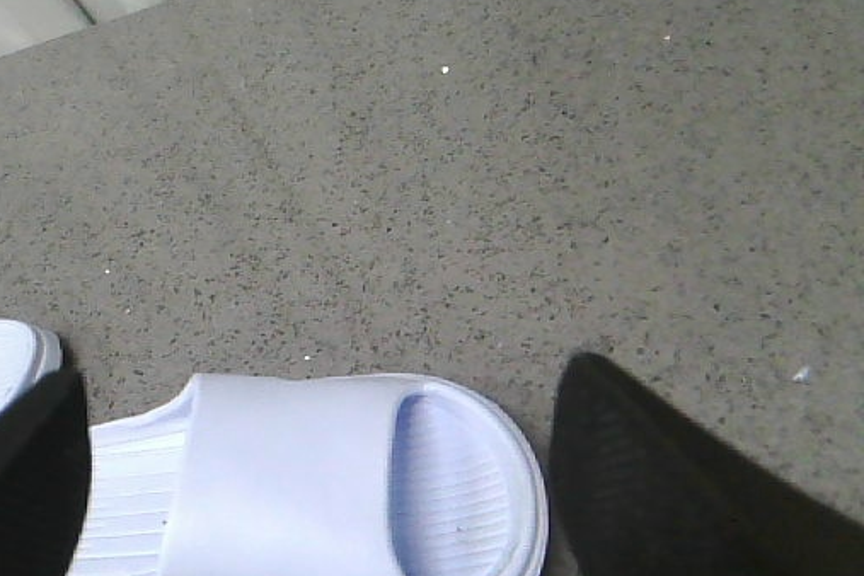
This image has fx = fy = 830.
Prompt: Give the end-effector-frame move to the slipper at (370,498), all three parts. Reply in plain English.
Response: 1.6 cm to the right, 12.1 cm down and 12.6 cm forward in the gripper frame.

